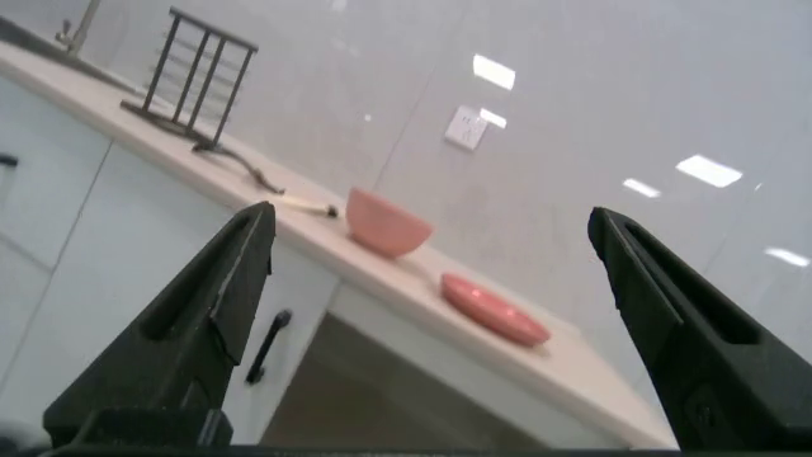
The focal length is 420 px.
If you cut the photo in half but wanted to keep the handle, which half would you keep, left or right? left
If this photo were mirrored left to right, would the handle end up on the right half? yes
